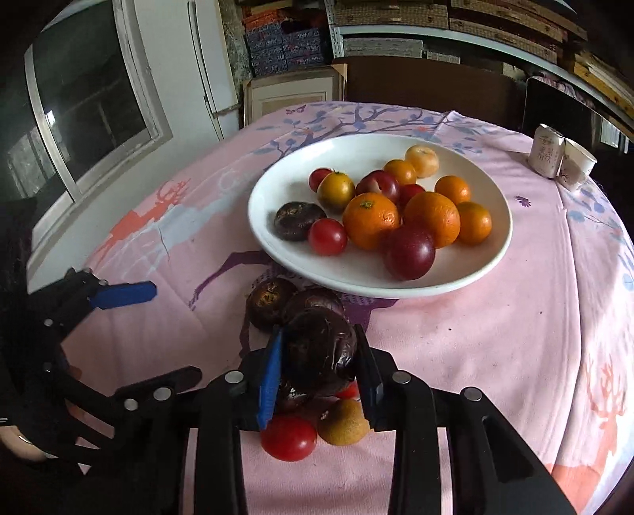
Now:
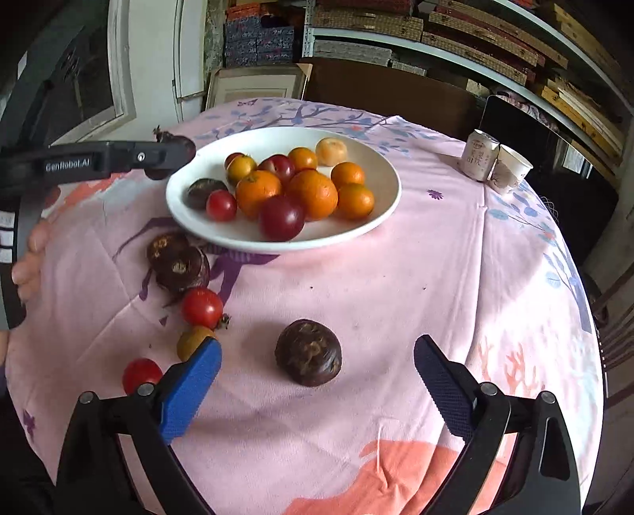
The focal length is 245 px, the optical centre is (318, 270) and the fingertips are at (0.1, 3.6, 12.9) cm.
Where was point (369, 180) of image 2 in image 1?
[475, 195]
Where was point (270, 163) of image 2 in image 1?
[374, 181]
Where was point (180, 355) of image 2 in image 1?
[332, 439]
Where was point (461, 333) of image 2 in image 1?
[573, 355]
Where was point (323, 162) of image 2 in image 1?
[417, 175]
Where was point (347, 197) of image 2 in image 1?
[465, 220]
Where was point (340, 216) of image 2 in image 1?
[460, 241]
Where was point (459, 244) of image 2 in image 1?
[557, 256]
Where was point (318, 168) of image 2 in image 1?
[418, 182]
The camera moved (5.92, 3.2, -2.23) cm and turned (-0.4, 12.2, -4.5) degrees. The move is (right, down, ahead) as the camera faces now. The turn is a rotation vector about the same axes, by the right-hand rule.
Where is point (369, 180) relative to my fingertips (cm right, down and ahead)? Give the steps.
In image 1: (475, 195)
Lens distortion: too large to triangulate
Depth ≈ 27.0 cm
Right of the camera ≈ 5.9 cm
Down from the camera ≈ -10.6 cm
Offset = (right, down, depth) - fingertips = (5.9, -10.6, 27.0) - (0.1, 3.6, 12.9) = (5.8, -14.2, 14.1) cm
Between the fingers? no
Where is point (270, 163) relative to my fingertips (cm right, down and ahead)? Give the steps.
In image 1: (374, 181)
Lens distortion: too large to triangulate
Depth ≈ 22.7 cm
Right of the camera ≈ -4.9 cm
Down from the camera ≈ -10.9 cm
Offset = (right, down, depth) - fingertips = (-4.9, -10.9, 22.7) - (0.1, 3.6, 12.9) = (-5.0, -14.5, 9.8) cm
Between the fingers? no
